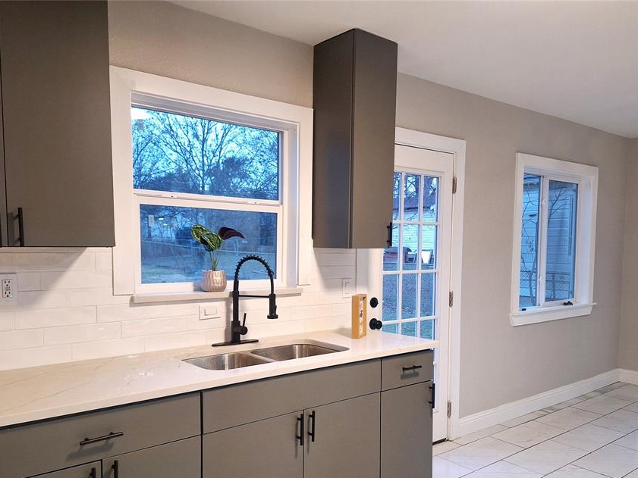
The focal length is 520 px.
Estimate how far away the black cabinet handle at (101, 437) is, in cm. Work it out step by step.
Edge pixels: (79, 443), (123, 432)
Actual span ≈ 14.6 cm
Apparent span = √((123 - 79)² + (443 - 432)²) = 45 px
Depth = focal length × actual span / apparent span = 520 × 14.6 / 45 = 168.7 cm
